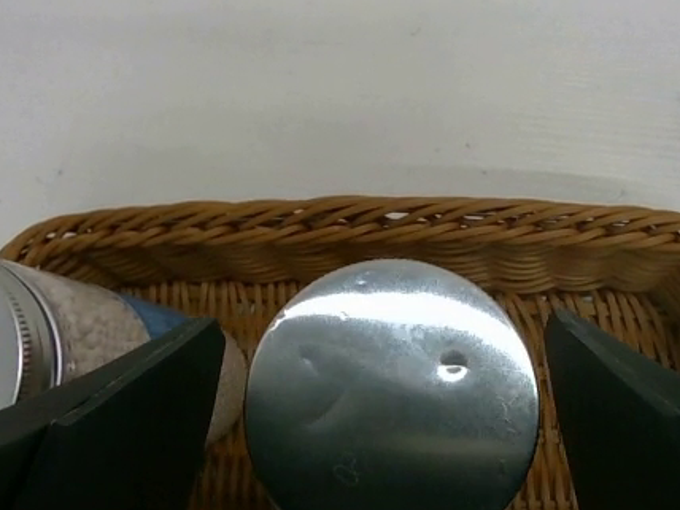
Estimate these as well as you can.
* **the spot at pixel [51, 437]-the spot at pixel [324, 490] closer to camera:** spot at pixel [51, 437]
* **camera-to-spot at pixel [502, 393] distance (m):** 0.115
* **line length the spot at pixel [151, 455] to the spot at pixel [51, 437] (m):** 0.031
* **3D dist the spot at pixel [366, 266] to the spot at pixel [502, 393] (m):** 0.036
* **the spot at pixel [571, 488] depth (from camera) (m):** 0.238
